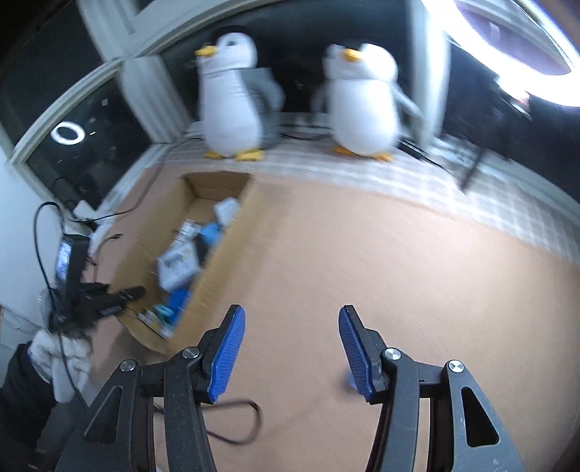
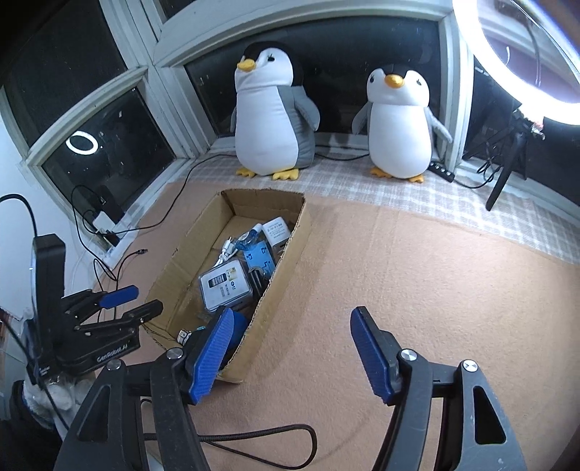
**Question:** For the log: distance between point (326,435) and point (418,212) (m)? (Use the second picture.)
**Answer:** 0.343 m

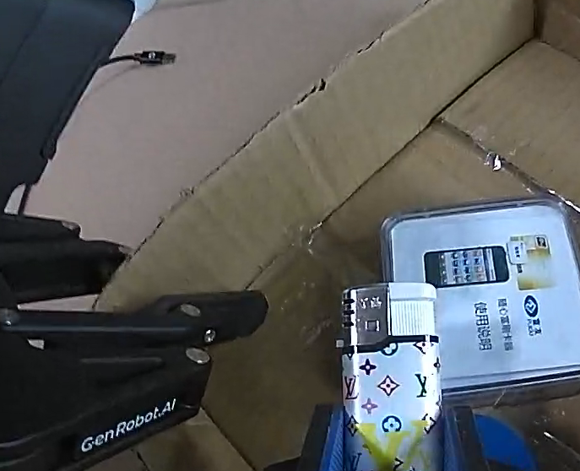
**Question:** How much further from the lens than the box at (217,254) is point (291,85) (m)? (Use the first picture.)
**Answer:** 0.150 m

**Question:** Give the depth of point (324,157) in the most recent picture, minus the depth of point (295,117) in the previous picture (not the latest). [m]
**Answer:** -0.165 m

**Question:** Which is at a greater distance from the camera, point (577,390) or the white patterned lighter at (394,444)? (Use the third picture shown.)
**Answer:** point (577,390)

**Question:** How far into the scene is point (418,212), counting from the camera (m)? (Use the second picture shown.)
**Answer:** 0.319 m

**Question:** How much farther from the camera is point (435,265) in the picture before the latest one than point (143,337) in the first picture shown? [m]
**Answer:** 0.044 m

